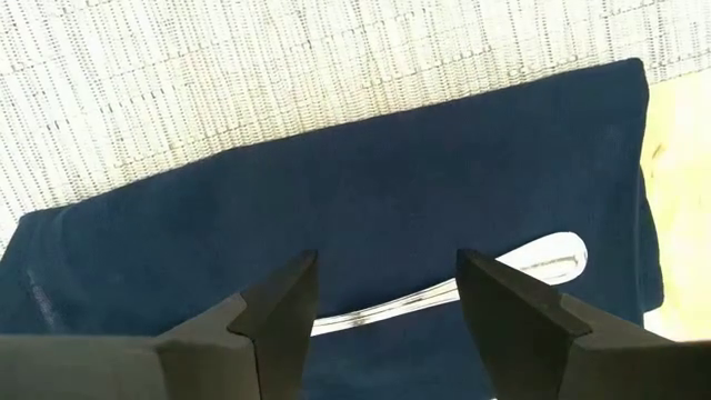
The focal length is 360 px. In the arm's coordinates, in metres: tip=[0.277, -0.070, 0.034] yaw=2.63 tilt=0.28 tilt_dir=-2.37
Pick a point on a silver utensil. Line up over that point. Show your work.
Silver utensil: at (440, 293)
Spot straight below the gripper: (378, 246)
Error right in the image ≈ 0.026 m
Error up in the image ≈ -0.021 m
Image right, in the arm's axes = (cos(yaw), sin(yaw)) = (cos(2.63), sin(2.63)) = (-0.872, 0.490)
Image up, in the arm's axes = (-sin(yaw), cos(yaw)) = (-0.490, -0.872)
Move = error right × image right + error up × image up = 0.026 × (-0.872, 0.490) + (-0.021) × (-0.490, -0.872) = (-0.012, 0.031) m
New position = tip + move = (0.277, -0.070) + (-0.012, 0.031) = (0.265, -0.039) m
Distance to move = √((-0.012)² + 0.031²) = 0.033 m
Lined up to begin with (within 0.02 m)? 0.033 ≥ 0.02, so no
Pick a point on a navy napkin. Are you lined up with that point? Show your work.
Navy napkin: at (332, 211)
Spot straight below the gripper: (378, 246)
Error right in the image ≈ -0.018 m
Error up in the image ≈ 0.014 m
Image right, in the arm's axes = (cos(yaw), sin(yaw)) = (cos(2.63), sin(2.63)) = (-0.872, 0.490)
Image up, in the arm's axes = (-sin(yaw), cos(yaw)) = (-0.490, -0.872)
Move = error right × image right + error up × image up = -0.018 × (-0.872, 0.490) + 0.014 × (-0.490, -0.872) = (0.009, -0.021) m
New position = tip + move = (0.277, -0.070) + (0.009, -0.021) = (0.286, -0.091) m
Distance to move = √(0.009² + (-0.021)²) = 0.023 m
Lined up (within 0.02 m)? 0.023 ≥ 0.02, so no
